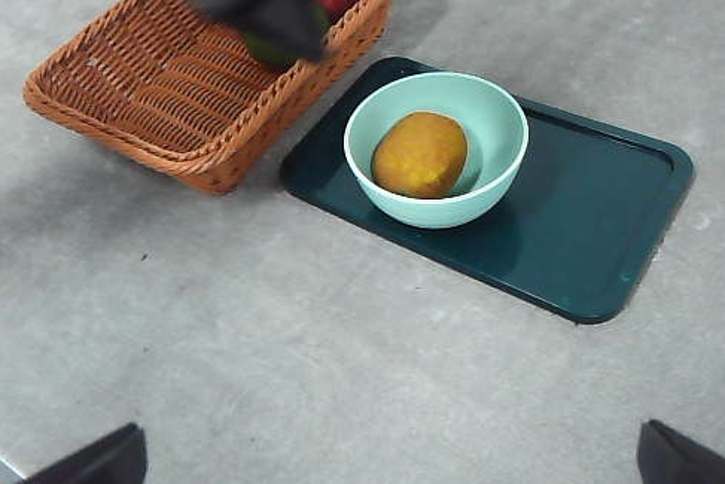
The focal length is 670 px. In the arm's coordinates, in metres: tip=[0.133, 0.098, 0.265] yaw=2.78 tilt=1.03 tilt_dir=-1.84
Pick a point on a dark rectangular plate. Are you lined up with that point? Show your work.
Dark rectangular plate: pixel (588, 225)
Going straight down, the gripper lands: below the image
Error right in the image ~ 0.097 m
Error up in the image ~ 0.254 m
Image right, in the arm's axes = (cos(yaw), sin(yaw)) = (cos(2.78), sin(2.78)) = (-0.935, 0.354)
Image up, in the arm's axes = (-sin(yaw), cos(yaw)) = (-0.354, -0.935)
Move = error right * image right + error up * image up = 0.097 * (-0.935, 0.354) + 0.254 * (-0.354, -0.935) = (-0.181, -0.203) m
Target = tip + move = (0.133, 0.098) + (-0.181, -0.203) = (-0.048, -0.105) m
Distance to move = sqrt((-0.181)**2 + (-0.203)**2) = 0.272 m
Lined up (within 0.02 m)? 0.272 >= 0.02, so no
